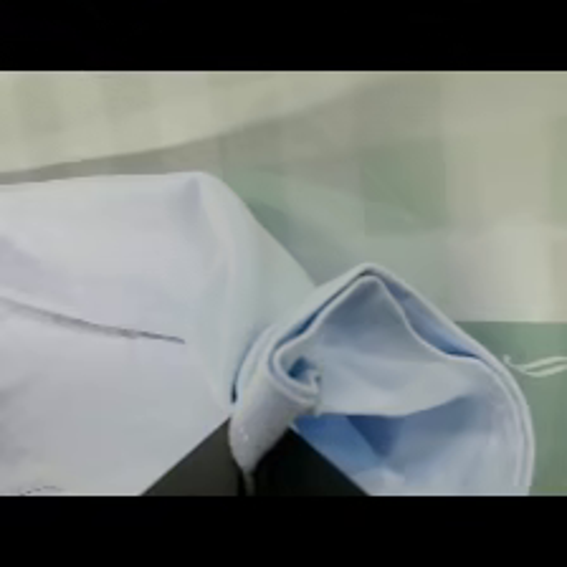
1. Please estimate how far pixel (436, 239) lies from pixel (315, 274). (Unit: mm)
roughly 64 millimetres
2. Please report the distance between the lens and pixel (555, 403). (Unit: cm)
roughly 24.5 centimetres
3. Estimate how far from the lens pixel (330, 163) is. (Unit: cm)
roughly 27.2 centimetres
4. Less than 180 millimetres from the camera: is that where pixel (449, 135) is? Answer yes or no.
no
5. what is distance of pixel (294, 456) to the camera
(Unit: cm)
roughly 15.3 centimetres
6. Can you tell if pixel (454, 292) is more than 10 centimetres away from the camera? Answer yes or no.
yes
